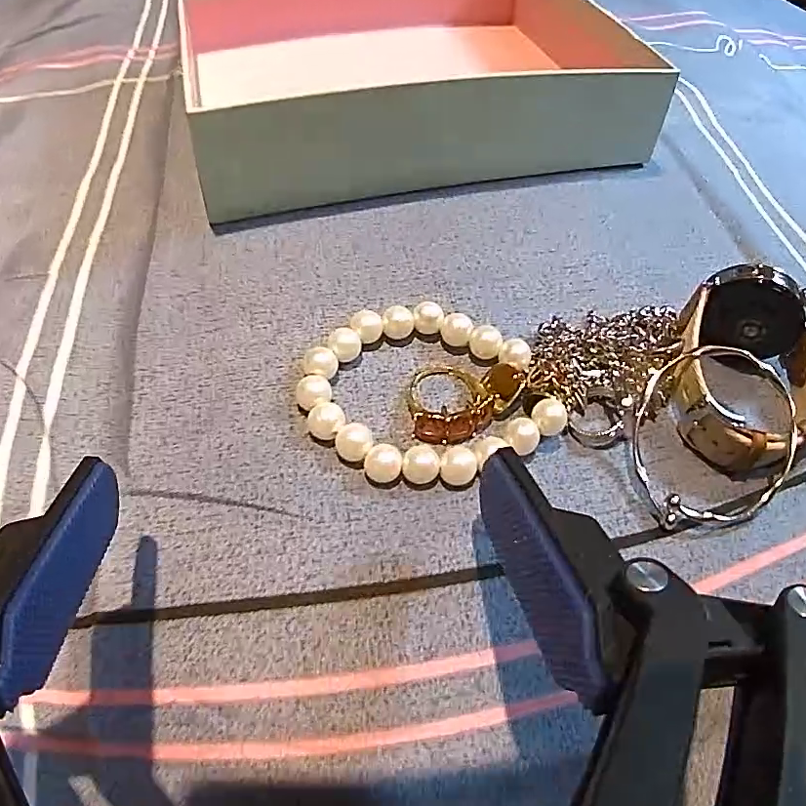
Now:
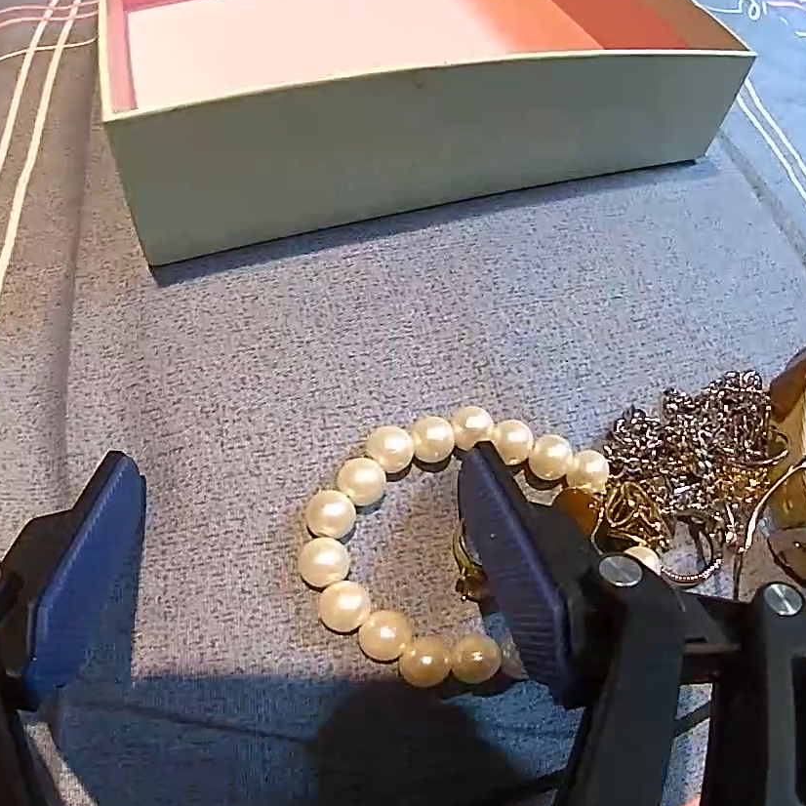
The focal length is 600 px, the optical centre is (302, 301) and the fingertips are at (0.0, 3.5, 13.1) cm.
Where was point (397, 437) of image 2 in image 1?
[370, 317]
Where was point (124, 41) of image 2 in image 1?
[194, 75]
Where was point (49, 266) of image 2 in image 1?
[135, 226]
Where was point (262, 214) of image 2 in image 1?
[294, 188]
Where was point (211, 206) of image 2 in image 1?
[256, 179]
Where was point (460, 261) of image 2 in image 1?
[433, 222]
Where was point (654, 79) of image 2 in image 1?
[584, 93]
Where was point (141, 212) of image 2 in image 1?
[207, 180]
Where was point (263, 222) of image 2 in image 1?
[295, 195]
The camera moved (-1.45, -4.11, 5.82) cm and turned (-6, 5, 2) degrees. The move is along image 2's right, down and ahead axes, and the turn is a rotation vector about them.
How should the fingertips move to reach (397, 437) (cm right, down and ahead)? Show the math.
Same point in image 1: (370, 317)
Lens distortion: small
Corrected for the turn = (370, 317) rotated by (6, -5, -2) degrees = (317, 253)
Disparity in y = 253 - 437 = -184 px
Pixels from centre = 253 - 301 = -48 px
Depth = (focal length * move down - pixels from centre * move ahead) / disparity = (600 * (-4.11) - (-48) * 5.82) / (-184) = (-2466 - (-279.36)) / (-184) = -2186.64 / (-184) = 11.9 cm
Right of the camera = (x - centre x) * depth / focal length = (397 - 302) * 11.9 / 600 = 1.9 cm
Down from the camera = (y - centre y) * depth / focal length = (437 - 301) * 11.9 / 600 = 2.7 cm
From the fingertips = (right, down, depth) - fingertips = (1.9, 2.7, 11.9) - (0.0, 3.5, 13.1) = (1.9, -0.8, -1.2) cm
Between the fingers? maybe
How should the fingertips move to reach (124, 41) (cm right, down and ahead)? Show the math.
Same point in image 1: (194, 75)
Lens distortion: too large to triangulate
Depth ≈ 20.0 cm
Right of the camera ≈ -6.6 cm
Down from the camera ≈ -9.6 cm
From the fingertips = (right, down, depth) - fingertips = (-6.6, -9.6, 20.0) - (0.0, 3.5, 13.1) = (-6.6, -13.1, 6.9) cm
Between the fingers? no
